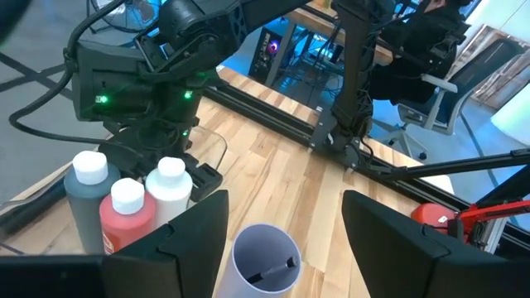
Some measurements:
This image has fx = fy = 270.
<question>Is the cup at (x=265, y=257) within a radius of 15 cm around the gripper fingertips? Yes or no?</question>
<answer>No.</answer>
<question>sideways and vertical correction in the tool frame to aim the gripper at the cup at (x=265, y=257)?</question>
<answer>1.2 cm to the left, 17.6 cm down.</answer>
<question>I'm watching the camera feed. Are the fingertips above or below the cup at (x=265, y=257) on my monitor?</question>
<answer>Above.</answer>
